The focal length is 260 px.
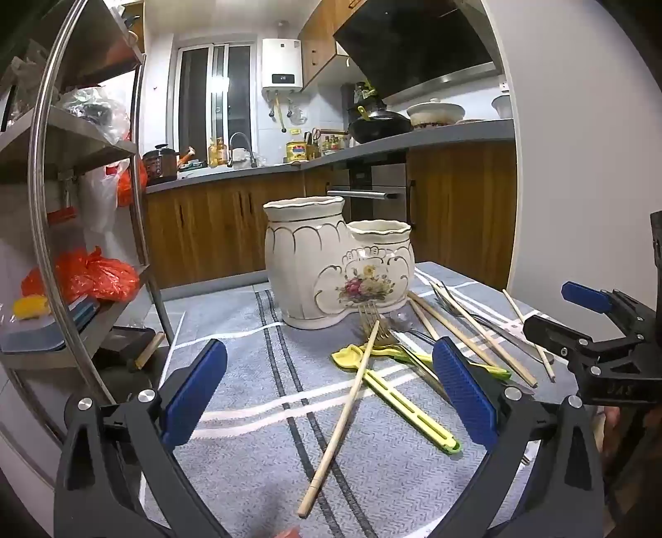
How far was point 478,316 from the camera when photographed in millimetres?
259

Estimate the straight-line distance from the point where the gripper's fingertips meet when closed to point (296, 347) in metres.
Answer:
0.120

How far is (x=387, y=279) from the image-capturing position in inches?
10.57

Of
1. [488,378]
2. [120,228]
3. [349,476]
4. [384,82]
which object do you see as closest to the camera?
[488,378]

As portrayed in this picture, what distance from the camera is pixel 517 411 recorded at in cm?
5.1

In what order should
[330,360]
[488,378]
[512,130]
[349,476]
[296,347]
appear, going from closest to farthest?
[488,378] → [349,476] → [330,360] → [296,347] → [512,130]

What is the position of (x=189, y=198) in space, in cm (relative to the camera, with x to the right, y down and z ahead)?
(-86.5, -45.7, 138.2)

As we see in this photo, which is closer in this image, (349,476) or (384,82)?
(349,476)

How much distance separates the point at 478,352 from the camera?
7.85 inches

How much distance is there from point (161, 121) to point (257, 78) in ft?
3.124

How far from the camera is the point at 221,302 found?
1.088 ft

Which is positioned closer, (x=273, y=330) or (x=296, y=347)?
(x=296, y=347)

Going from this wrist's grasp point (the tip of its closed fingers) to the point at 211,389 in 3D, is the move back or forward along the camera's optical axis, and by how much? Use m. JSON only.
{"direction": "back", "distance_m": 0.042}

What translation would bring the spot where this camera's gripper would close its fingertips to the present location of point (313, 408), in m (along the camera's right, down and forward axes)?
(-0.010, 0.064, 0.034)

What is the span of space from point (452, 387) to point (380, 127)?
4.117 feet

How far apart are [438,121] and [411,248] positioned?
0.783m

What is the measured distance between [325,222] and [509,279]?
339mm

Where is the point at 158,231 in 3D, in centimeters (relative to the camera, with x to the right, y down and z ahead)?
(-108.1, -26.0, 135.5)

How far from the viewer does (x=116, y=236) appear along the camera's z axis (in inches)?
41.11

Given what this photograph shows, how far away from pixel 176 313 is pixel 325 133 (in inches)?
55.85

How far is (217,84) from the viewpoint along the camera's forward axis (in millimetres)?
1699

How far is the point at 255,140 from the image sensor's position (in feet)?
6.328

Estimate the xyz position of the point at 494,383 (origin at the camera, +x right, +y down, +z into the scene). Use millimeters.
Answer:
(57, 39, 68)

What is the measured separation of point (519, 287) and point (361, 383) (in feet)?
1.082

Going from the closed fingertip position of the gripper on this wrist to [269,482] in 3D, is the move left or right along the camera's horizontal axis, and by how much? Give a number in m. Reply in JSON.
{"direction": "left", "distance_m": 0.033}

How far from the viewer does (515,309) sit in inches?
10.06
